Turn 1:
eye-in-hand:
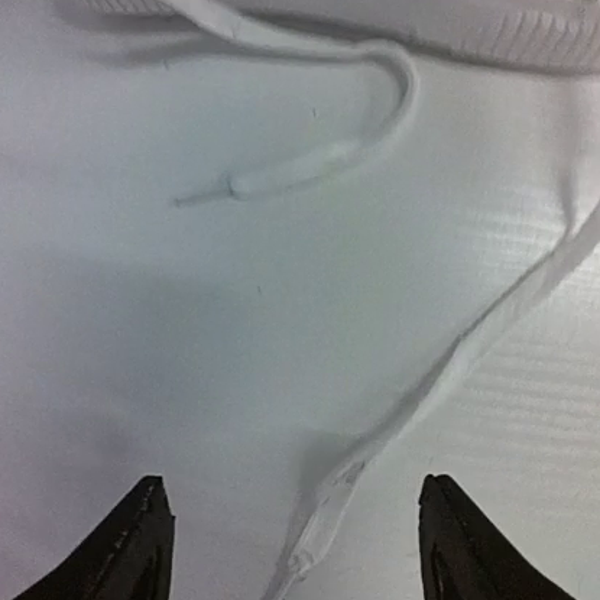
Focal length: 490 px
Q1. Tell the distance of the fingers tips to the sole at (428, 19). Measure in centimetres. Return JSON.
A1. {"answer_cm": 13.9}

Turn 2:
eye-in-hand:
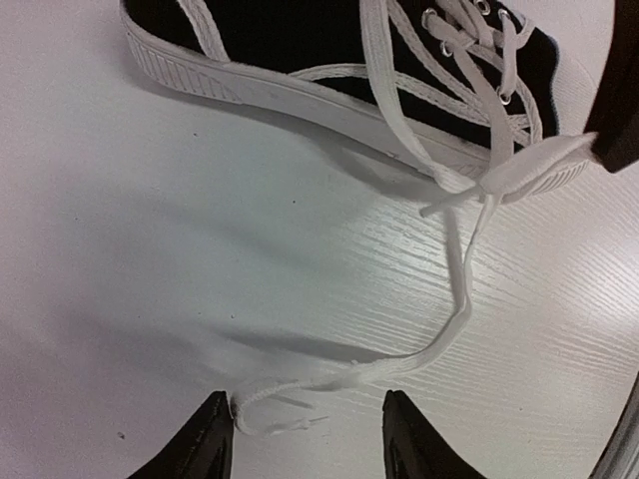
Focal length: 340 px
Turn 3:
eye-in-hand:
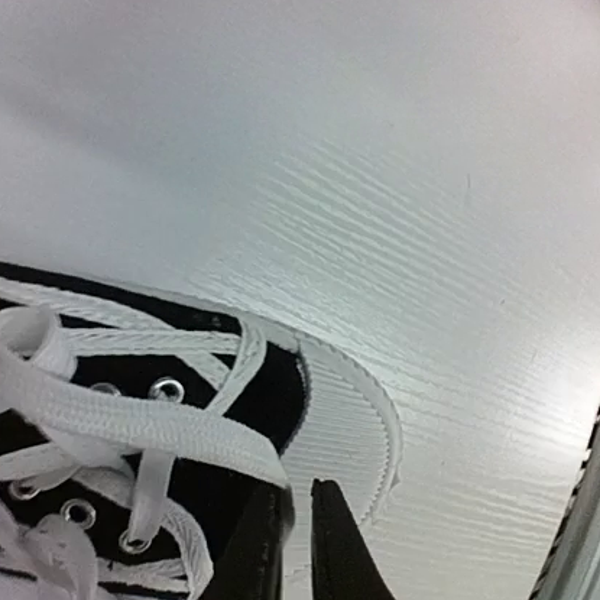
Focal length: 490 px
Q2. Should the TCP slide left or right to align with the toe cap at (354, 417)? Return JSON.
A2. {"answer": "right"}

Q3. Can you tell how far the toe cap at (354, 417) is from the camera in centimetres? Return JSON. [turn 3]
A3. {"answer_cm": 13.5}

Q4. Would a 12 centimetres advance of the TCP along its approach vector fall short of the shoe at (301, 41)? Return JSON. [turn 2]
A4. {"answer": false}

